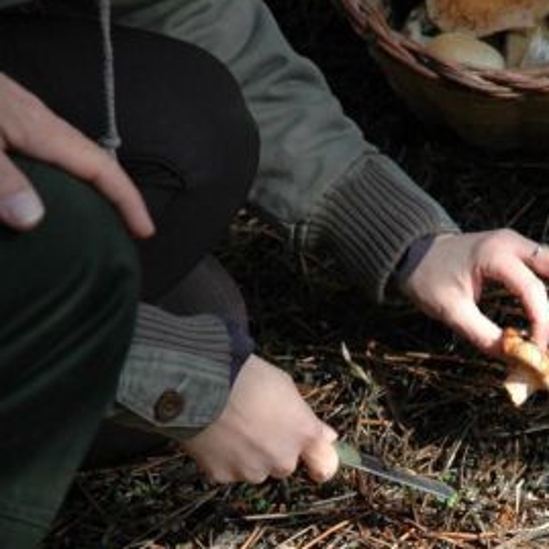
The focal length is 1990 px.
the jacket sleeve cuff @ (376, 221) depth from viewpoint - 1.44 m.
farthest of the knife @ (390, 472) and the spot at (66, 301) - The knife @ (390, 472).
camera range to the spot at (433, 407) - 1.51 m.
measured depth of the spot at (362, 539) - 1.45 m.
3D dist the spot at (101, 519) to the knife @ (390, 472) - 0.22 m.
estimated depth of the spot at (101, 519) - 1.47 m.
